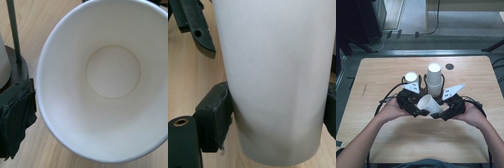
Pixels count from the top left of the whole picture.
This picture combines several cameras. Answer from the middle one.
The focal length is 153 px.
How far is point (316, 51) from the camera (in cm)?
6.3
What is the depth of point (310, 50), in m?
0.062
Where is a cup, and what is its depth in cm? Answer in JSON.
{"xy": [276, 70], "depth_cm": 6.4}
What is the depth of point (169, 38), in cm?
32.3
